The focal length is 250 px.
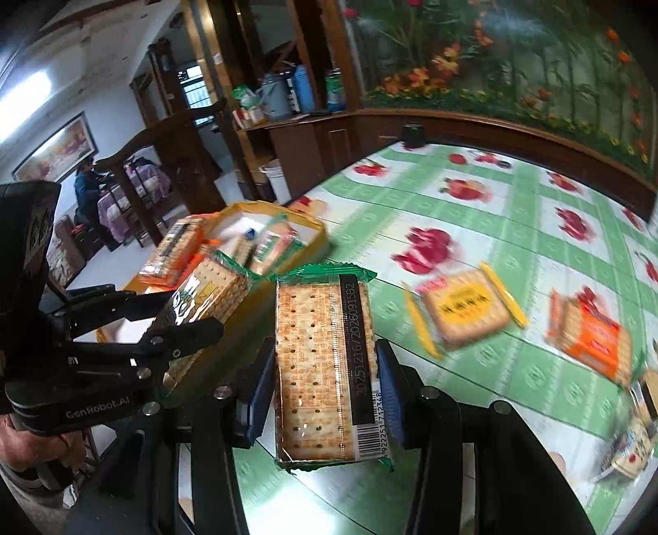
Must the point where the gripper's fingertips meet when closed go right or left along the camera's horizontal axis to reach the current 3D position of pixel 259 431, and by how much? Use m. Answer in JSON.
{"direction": "left", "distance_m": 0.024}

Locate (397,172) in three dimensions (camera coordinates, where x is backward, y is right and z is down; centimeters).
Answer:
(-44.3, 13.6, -20.3)

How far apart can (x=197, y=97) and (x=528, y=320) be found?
5173mm

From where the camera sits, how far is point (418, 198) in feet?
1.18

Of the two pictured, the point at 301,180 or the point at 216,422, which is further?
the point at 301,180

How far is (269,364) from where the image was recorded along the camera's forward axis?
0.310 ft

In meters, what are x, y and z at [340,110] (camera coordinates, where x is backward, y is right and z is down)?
(-1.271, 0.085, -0.999)

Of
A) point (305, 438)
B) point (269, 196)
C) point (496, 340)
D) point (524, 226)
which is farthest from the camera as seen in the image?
point (269, 196)

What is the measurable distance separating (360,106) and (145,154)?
393.9 centimetres

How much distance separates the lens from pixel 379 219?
337 millimetres

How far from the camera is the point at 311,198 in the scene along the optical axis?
1.329ft

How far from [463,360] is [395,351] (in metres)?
0.06

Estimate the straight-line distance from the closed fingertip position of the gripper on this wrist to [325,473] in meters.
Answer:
0.10

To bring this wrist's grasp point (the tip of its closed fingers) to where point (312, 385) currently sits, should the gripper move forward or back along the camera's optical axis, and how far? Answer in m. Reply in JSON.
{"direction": "back", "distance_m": 0.030}

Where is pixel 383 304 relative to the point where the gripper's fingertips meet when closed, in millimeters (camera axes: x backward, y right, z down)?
(-108, 53, -11)

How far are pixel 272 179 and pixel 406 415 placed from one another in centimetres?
211.0

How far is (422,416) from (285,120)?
1714 mm

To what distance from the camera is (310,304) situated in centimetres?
12.0

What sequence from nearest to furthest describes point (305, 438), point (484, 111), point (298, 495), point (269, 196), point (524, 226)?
point (305, 438) → point (298, 495) → point (524, 226) → point (484, 111) → point (269, 196)

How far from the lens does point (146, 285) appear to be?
11.48 inches

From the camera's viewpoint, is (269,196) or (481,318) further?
(269,196)

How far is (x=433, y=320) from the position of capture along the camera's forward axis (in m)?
0.20

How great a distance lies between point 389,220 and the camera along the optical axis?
1.089 feet

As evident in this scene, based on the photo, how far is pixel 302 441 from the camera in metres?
0.09

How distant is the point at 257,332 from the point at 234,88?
6.716 ft

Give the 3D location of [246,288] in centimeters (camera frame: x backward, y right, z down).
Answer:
(-16.5, -5.4, 0.7)

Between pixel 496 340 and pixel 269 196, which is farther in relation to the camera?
pixel 269 196
